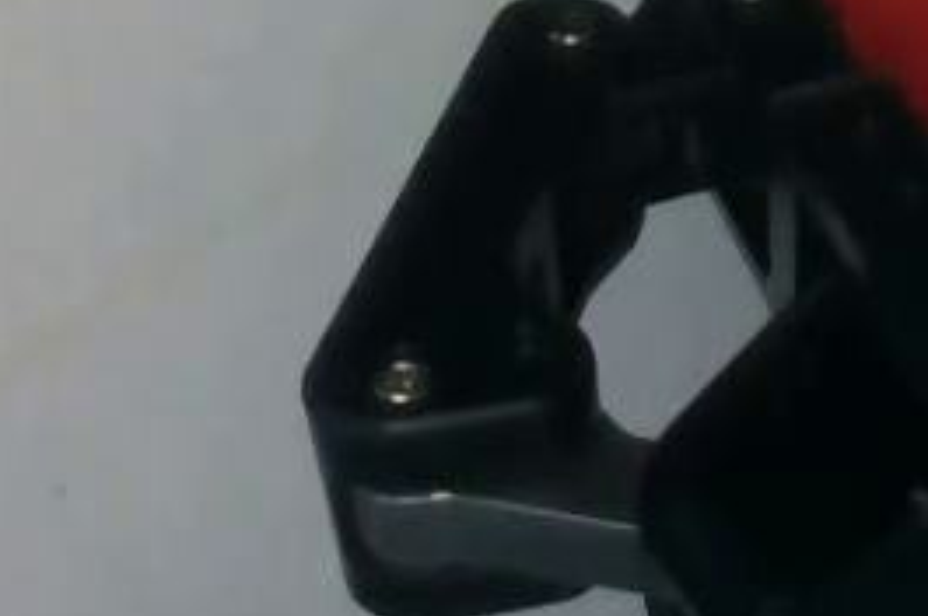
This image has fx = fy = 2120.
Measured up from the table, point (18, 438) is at 0.0 cm.
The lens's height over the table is 39.1 cm.
